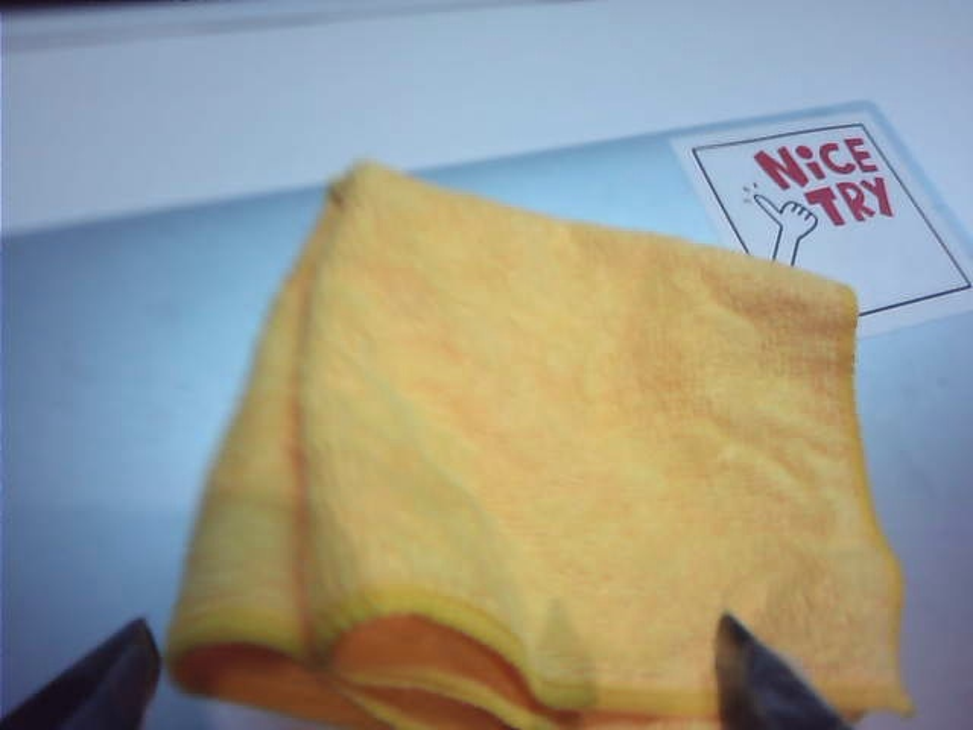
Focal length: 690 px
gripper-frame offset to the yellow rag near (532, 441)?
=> right: 1.7 cm, down: 2.9 cm, forward: 8.9 cm
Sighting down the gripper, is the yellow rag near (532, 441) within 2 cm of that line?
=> no
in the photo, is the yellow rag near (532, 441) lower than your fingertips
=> no
